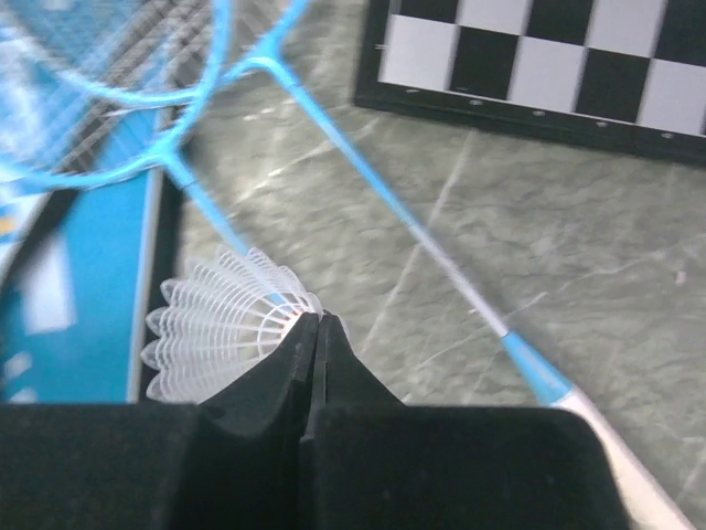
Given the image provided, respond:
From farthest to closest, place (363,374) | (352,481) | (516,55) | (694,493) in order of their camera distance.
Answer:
(694,493) → (516,55) → (363,374) → (352,481)

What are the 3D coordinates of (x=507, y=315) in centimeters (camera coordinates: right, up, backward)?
(9.6, -3.1, -30.1)

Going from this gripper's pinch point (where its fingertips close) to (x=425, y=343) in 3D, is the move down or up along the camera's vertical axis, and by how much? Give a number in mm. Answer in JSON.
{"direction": "down", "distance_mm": 32}

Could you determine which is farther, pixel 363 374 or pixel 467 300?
pixel 467 300

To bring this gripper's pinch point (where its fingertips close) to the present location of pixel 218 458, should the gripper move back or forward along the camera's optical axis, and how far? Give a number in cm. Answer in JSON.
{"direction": "back", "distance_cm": 10.8}

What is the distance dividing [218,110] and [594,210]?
9.24 inches

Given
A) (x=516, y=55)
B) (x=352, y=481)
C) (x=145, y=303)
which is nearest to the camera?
(x=352, y=481)

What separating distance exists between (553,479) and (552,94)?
10.86 inches

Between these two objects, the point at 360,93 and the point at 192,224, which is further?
the point at 192,224

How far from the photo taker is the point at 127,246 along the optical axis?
11.04 inches

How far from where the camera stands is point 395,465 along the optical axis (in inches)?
1.21

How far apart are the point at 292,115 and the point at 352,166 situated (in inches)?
1.84

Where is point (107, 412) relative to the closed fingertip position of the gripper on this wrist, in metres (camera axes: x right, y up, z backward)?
(-0.006, 0.008, 0.116)

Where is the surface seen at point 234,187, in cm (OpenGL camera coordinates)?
(-7.3, 4.7, -29.0)

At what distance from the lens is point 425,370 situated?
0.30m

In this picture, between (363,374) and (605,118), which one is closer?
(363,374)

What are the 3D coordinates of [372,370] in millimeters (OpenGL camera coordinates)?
(12, -67, -305)

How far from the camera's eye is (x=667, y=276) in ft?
0.98

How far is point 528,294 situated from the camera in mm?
300

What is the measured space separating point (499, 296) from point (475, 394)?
0.212 feet

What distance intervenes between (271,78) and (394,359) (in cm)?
18.7

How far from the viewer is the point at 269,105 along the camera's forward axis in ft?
0.93

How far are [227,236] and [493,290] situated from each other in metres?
0.16

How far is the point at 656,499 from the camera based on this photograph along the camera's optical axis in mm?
289

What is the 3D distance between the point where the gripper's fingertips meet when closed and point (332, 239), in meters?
0.15

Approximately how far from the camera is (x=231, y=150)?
0.943 feet

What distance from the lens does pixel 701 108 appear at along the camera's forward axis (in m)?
0.27
